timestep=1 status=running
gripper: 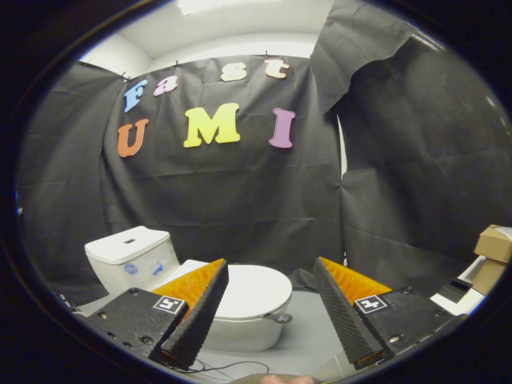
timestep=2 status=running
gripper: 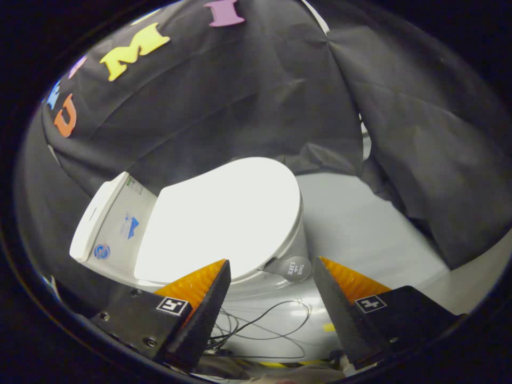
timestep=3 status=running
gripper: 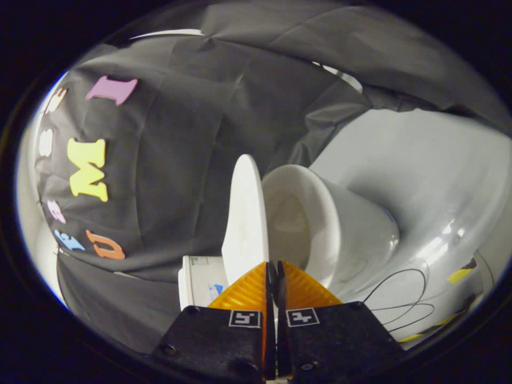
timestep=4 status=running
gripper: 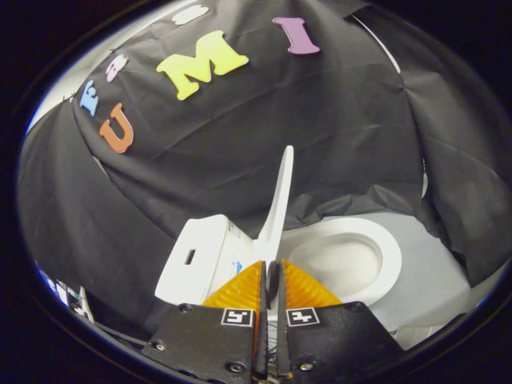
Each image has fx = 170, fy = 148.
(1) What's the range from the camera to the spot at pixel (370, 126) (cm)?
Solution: approximately 69.3 cm
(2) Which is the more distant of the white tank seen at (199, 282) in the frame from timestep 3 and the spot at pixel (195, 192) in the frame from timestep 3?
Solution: the spot at pixel (195, 192) in the frame from timestep 3
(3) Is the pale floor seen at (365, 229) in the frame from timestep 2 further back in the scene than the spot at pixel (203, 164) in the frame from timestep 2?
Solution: no
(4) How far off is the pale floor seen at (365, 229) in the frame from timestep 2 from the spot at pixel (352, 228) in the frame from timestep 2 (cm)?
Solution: approximately 5.6 cm
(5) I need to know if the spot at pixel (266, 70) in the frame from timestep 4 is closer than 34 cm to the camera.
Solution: no
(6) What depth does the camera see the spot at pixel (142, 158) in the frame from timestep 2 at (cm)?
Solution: approximately 95.0 cm
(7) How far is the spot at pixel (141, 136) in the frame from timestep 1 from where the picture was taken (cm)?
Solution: approximately 111.5 cm
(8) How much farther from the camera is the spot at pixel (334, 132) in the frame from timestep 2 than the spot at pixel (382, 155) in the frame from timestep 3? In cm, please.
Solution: 33.2 cm
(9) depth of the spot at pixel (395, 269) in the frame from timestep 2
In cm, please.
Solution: approximately 36.3 cm
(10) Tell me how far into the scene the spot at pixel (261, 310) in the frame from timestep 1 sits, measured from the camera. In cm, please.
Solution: approximately 37.1 cm
